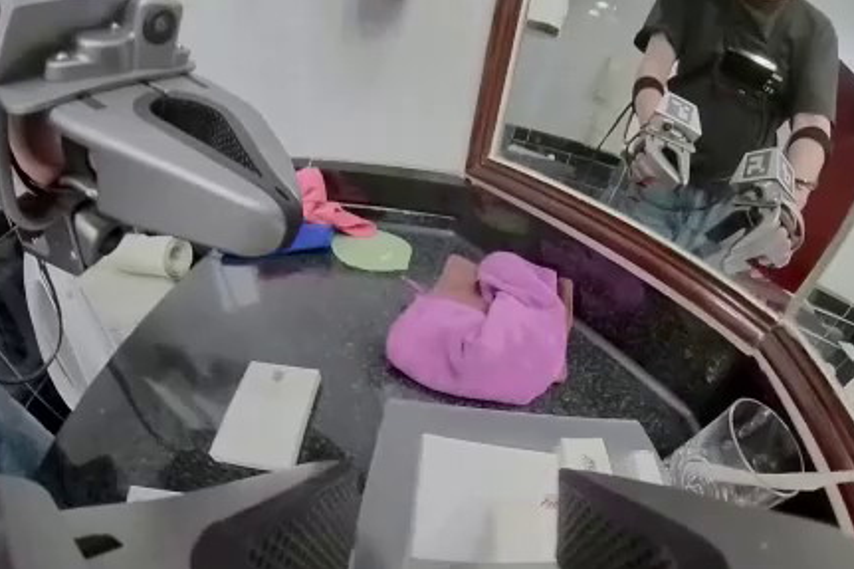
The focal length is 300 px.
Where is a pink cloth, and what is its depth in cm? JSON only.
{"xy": [486, 332], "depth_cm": 24.5}
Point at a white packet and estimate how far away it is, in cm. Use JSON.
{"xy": [486, 498], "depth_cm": 13.6}
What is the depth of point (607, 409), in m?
0.255
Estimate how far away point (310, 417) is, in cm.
21.2
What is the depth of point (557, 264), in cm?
33.4
